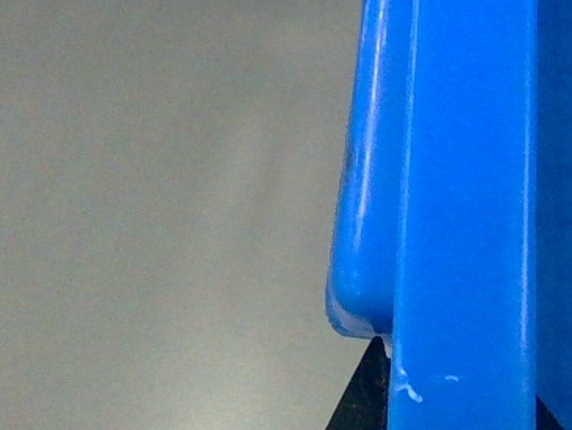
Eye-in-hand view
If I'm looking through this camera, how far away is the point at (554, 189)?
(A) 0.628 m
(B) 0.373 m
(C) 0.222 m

(C) 0.222 m

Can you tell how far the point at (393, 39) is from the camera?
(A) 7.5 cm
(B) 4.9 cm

(A) 7.5 cm

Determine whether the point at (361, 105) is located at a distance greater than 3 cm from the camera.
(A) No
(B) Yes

(B) Yes

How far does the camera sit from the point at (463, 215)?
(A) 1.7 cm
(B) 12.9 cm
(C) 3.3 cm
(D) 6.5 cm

(D) 6.5 cm

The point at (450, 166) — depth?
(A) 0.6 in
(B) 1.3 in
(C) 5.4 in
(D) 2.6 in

(D) 2.6 in

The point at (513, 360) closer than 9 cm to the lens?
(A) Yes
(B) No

(A) Yes

